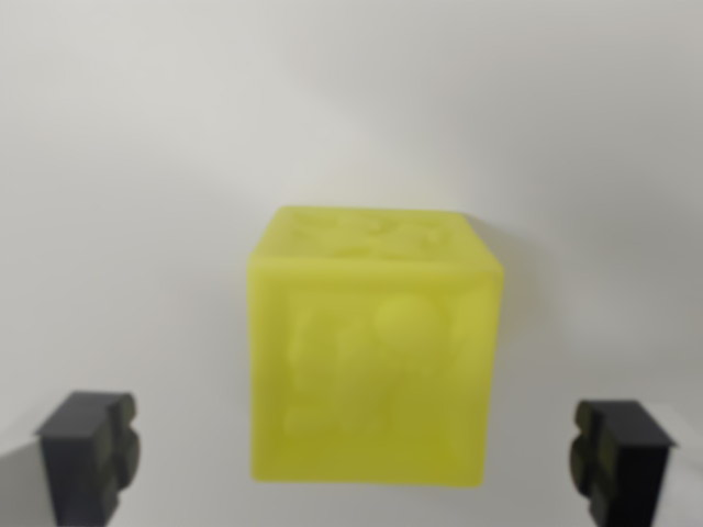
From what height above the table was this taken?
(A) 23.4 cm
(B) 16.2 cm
(B) 16.2 cm
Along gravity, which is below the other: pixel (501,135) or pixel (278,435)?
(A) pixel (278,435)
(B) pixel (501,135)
(B) pixel (501,135)
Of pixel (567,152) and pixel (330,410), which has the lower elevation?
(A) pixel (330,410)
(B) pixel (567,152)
(B) pixel (567,152)
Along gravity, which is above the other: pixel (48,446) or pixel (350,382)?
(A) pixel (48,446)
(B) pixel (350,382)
(A) pixel (48,446)
